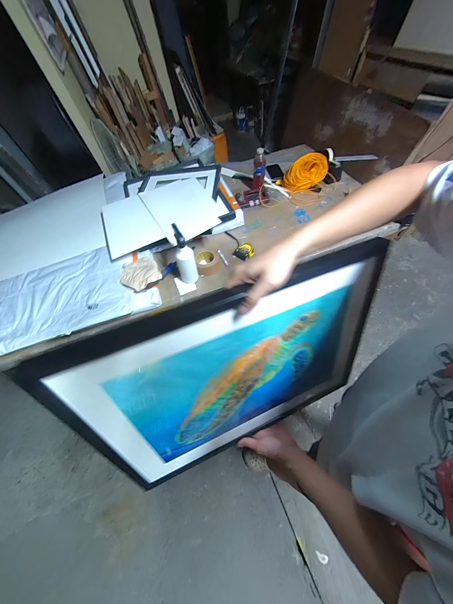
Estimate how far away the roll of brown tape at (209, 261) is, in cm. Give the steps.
Edges: (206, 250), (206, 276)
Real size ~ 10.8 cm
Apparent size = 276 - 250 = 26 px
Focal length ~ 220 px
Depth = focal length * real size / apparent size = 220 * 10.8 / 26 = 91.4 cm
